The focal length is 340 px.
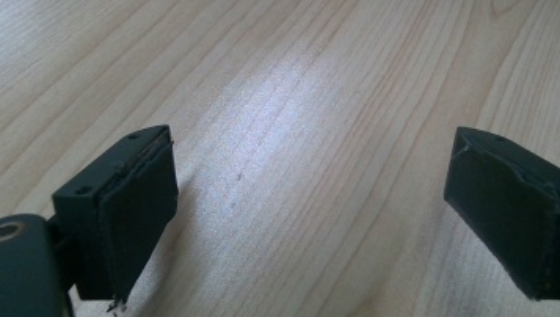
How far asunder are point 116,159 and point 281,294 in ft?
0.196

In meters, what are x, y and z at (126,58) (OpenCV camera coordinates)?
(-0.059, -0.038, 0.131)

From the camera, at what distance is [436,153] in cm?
12.3

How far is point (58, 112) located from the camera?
120 mm

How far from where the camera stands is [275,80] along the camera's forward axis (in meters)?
0.131

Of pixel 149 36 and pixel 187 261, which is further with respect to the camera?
pixel 149 36

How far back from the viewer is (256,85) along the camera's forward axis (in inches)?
5.10

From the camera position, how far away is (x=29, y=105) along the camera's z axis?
120mm

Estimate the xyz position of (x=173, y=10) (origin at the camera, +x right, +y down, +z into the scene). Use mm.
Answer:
(-45, -62, 142)

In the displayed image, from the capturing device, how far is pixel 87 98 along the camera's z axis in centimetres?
12.3

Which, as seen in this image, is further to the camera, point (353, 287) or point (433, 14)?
point (433, 14)

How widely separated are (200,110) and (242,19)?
0.047m

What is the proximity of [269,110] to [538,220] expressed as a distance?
3.42 inches

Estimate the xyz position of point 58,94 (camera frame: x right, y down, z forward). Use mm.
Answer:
(-79, -23, 123)

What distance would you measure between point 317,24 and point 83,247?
0.120 m

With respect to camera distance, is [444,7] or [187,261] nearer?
[187,261]

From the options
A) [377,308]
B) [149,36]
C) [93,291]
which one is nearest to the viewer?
[93,291]

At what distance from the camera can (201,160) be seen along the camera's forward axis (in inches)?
4.58

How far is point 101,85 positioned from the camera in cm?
12.5

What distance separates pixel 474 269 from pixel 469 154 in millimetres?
45

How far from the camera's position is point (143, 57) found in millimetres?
131

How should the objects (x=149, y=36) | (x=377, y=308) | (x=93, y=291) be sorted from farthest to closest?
(x=149, y=36) > (x=377, y=308) > (x=93, y=291)
